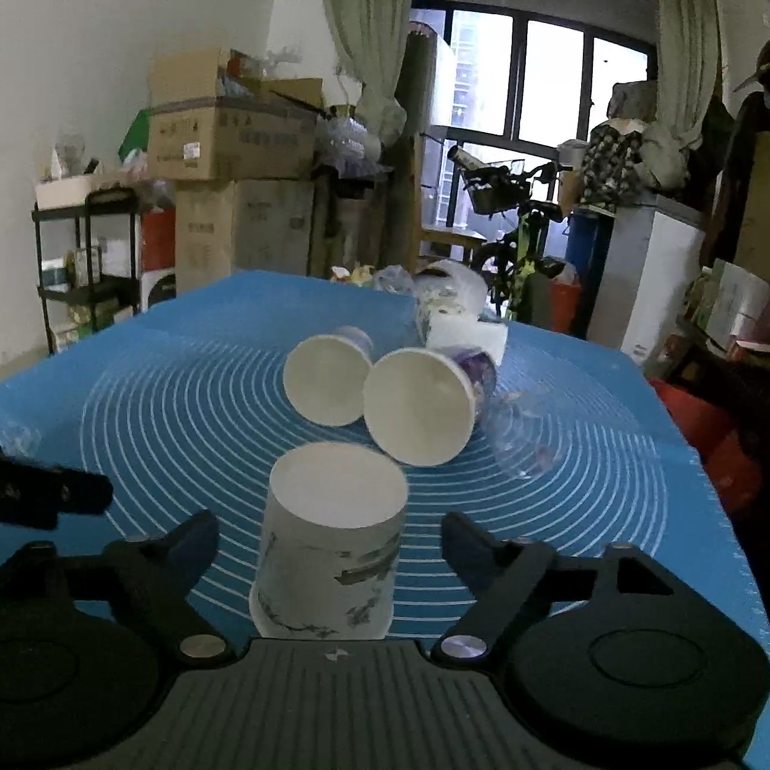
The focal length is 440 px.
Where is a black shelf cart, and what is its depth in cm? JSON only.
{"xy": [115, 201], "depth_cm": 99.6}
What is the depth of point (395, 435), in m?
0.304
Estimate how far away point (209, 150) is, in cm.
91.4
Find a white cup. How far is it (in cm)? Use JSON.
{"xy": [336, 509], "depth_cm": 14.7}
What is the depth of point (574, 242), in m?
2.129
